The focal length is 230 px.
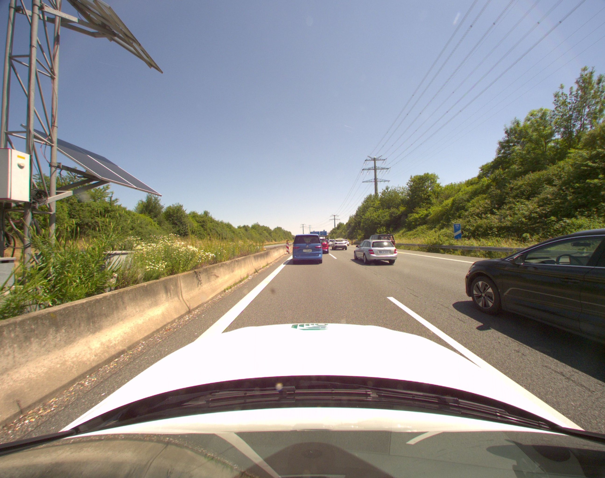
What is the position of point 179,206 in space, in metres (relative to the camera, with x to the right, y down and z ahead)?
(-27.73, -6.70, 49.22)

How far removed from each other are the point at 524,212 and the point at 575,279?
18.6 meters

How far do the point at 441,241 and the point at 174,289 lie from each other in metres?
23.6

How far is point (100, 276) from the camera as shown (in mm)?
3349

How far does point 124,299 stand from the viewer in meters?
3.33

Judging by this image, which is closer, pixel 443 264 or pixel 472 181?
pixel 443 264

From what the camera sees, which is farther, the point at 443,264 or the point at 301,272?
the point at 443,264

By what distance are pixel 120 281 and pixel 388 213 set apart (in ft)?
178

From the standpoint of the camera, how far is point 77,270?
3143 millimetres

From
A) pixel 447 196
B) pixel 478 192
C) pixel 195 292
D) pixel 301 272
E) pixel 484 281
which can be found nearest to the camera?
pixel 484 281

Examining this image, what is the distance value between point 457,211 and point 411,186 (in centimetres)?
1900

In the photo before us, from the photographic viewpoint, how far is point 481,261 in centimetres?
464

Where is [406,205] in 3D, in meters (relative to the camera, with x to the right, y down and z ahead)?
(20.34, -6.42, 45.98)

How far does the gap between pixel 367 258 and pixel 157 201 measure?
4426 centimetres

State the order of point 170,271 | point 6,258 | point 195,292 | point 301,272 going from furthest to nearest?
1. point 301,272
2. point 195,292
3. point 170,271
4. point 6,258

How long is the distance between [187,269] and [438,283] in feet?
24.5

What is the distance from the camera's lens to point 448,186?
4049cm

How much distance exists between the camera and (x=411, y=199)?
47485 millimetres

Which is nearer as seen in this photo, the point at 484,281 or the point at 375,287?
the point at 484,281

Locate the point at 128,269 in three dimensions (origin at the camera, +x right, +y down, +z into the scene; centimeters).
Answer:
(-300, 53, 381)

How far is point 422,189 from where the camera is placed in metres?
45.7

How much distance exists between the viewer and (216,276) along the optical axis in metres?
6.71

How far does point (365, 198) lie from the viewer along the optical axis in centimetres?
7706
